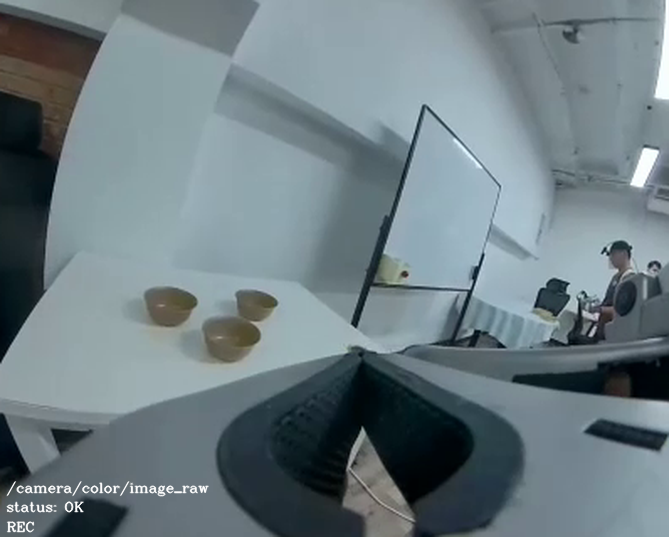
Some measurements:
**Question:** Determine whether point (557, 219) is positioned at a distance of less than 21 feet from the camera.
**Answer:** Yes.

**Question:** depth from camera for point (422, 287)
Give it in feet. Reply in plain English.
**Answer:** Close to 4.5 feet.

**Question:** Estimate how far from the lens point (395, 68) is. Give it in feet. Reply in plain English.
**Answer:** 3.3 feet from the camera.

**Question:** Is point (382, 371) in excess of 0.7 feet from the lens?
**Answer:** No.

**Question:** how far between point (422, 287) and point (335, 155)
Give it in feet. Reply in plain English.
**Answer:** roughly 2.8 feet

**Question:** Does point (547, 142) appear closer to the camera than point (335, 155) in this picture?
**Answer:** No.

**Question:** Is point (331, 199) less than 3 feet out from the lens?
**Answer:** No.

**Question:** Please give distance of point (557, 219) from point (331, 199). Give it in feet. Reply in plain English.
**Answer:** Approximately 15.8 feet.

